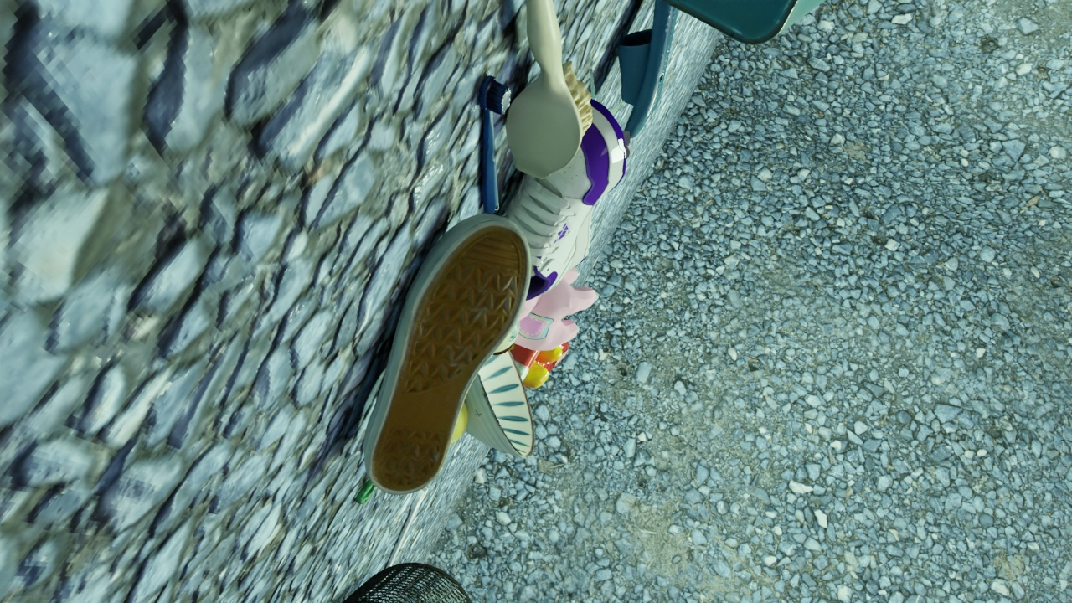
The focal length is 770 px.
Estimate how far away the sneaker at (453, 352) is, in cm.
60.8
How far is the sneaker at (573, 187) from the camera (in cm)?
72.1
